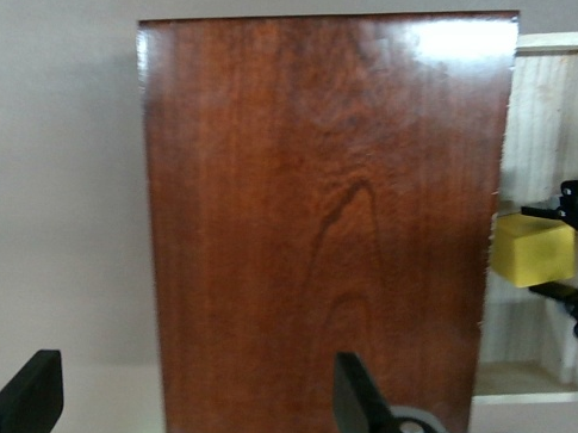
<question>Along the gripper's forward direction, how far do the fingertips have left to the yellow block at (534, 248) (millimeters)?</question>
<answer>224 millimeters from the fingertips.</answer>
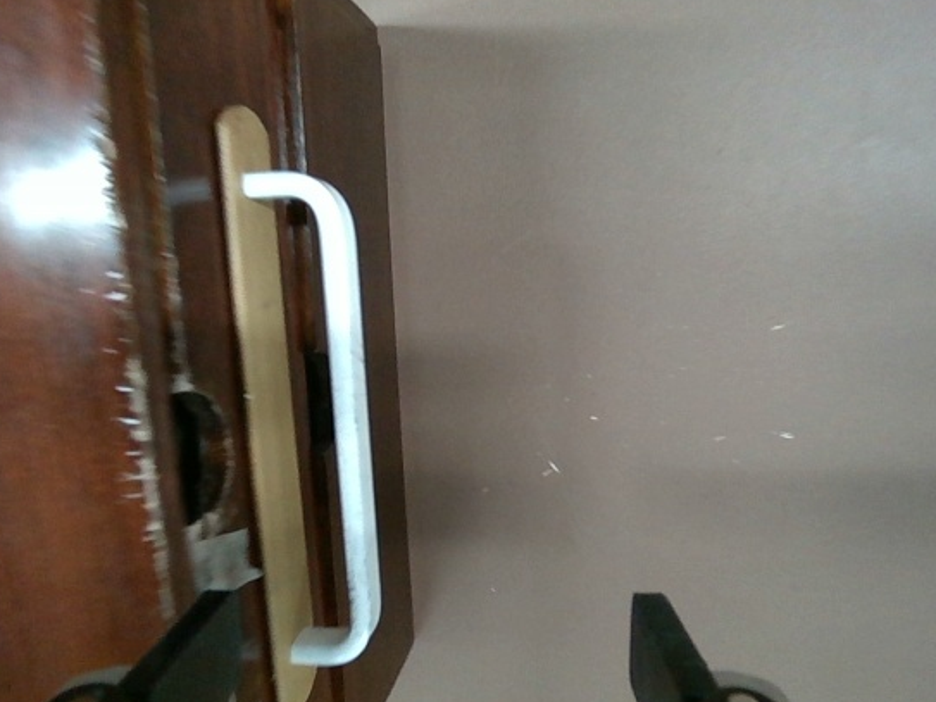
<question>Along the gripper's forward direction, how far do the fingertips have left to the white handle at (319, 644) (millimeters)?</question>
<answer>58 millimeters from the fingertips.</answer>
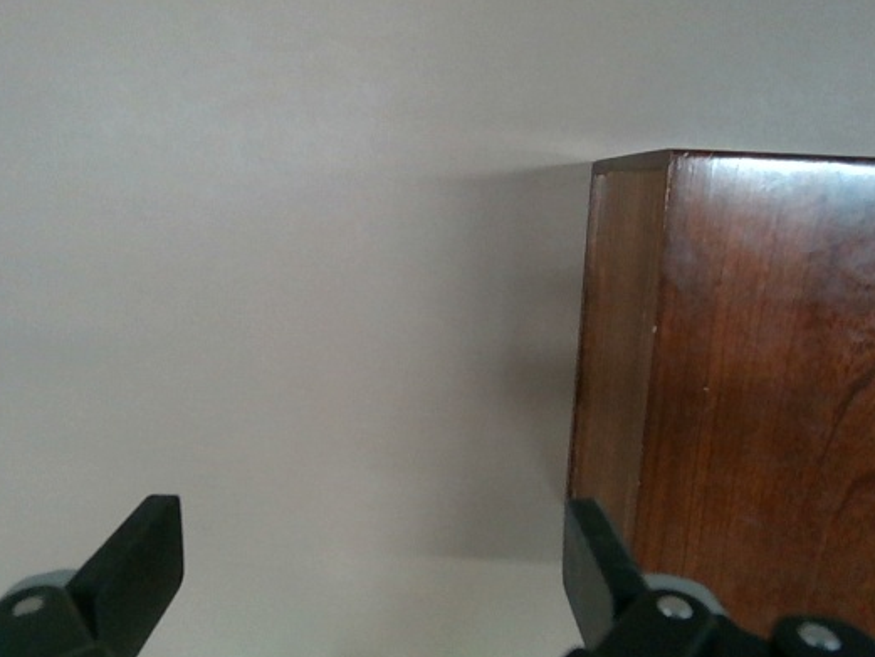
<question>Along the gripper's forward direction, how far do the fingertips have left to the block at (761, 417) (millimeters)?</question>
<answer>254 millimeters from the fingertips.</answer>
